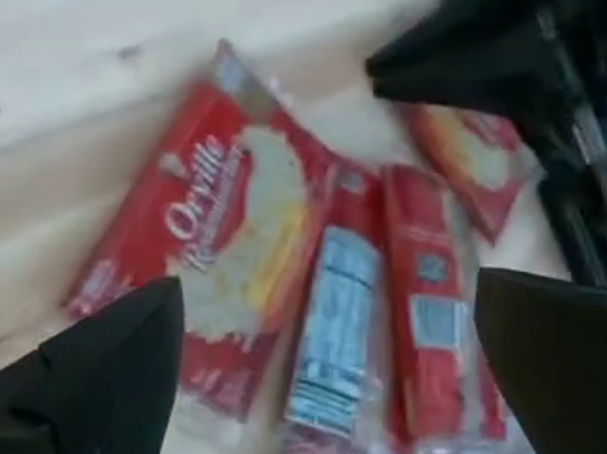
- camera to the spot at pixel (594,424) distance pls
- Maybe 7.5 centimeters.
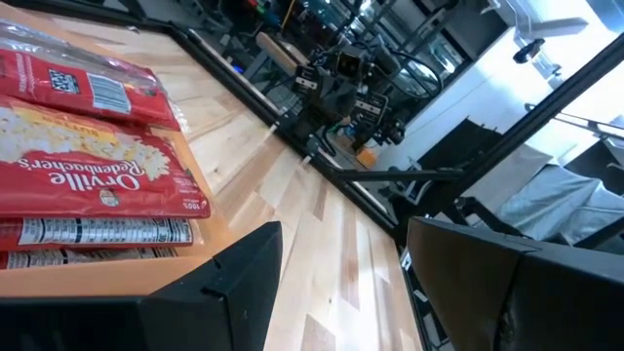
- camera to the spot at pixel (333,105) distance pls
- Maybe 64.0 centimeters.
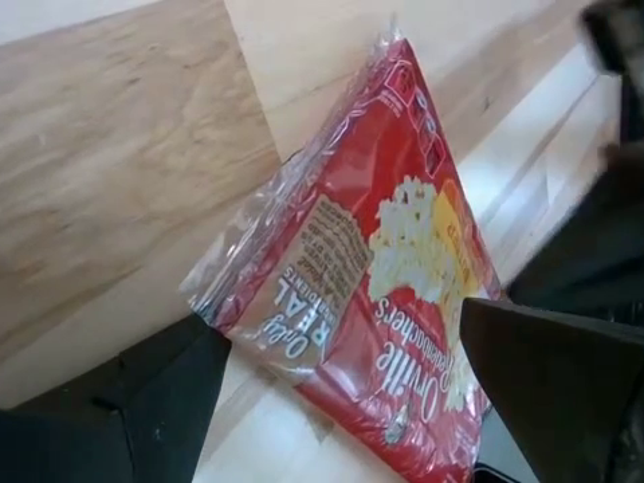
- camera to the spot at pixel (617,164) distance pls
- Maybe 18.5 centimeters.
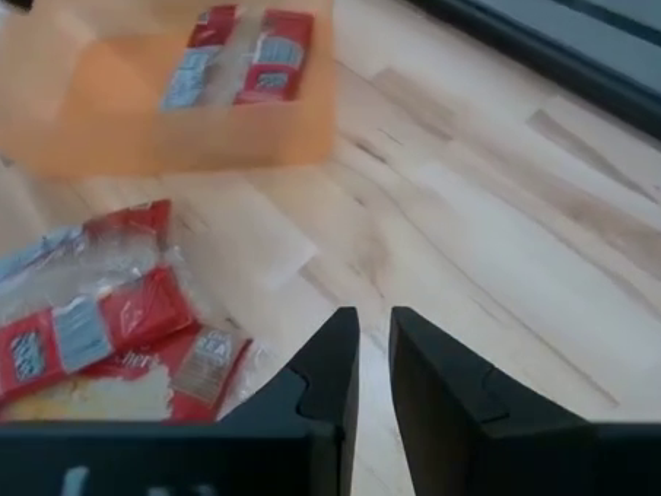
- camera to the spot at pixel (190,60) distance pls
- Maybe 38.5 centimeters.
